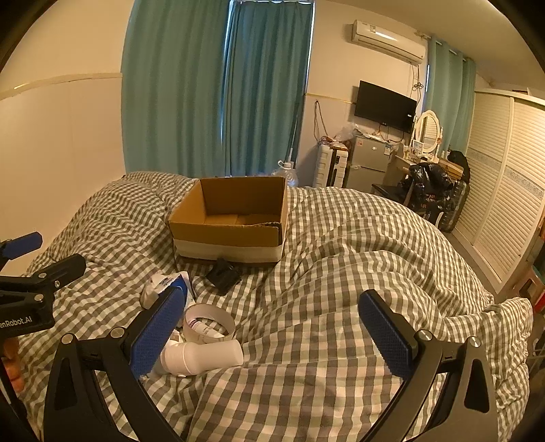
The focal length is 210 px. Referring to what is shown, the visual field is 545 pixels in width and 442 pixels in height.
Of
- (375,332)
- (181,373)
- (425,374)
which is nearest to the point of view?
(425,374)

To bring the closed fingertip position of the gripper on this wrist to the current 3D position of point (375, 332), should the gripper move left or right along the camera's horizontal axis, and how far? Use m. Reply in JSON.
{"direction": "right", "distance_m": 0.048}

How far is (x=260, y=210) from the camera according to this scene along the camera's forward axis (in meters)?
0.57

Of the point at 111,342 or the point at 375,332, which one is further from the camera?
the point at 375,332

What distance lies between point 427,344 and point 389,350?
0.063 ft

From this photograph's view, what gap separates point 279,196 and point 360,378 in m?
0.46

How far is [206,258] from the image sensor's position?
0.42 m

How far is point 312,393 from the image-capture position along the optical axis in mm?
150

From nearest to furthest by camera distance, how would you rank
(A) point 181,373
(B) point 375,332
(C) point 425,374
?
(C) point 425,374 → (B) point 375,332 → (A) point 181,373

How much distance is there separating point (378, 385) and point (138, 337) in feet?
0.68

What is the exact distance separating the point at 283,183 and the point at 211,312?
0.34m

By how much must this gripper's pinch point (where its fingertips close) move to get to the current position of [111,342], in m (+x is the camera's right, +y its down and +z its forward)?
(-0.062, 0.005, -0.077)

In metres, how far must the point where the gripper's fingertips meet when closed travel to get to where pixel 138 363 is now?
0.09

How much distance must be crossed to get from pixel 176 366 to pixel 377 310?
9.83 inches

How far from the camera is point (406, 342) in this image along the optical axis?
0.06 meters

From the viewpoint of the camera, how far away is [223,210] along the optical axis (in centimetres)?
57.2

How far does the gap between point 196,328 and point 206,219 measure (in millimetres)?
333

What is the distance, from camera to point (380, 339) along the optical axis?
78mm

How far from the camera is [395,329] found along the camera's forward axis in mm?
69

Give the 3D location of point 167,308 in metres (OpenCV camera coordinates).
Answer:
(-0.051, 0.036, 0.085)

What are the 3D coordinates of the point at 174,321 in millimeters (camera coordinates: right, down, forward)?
(-50, 45, 89)

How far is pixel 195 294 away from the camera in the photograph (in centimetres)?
34.7

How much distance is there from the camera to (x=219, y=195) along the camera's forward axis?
1.803 ft

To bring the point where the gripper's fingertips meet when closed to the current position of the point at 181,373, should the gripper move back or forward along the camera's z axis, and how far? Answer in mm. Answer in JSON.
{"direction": "forward", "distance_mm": 77}

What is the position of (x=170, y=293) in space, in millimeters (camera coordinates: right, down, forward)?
(-51, 31, 92)
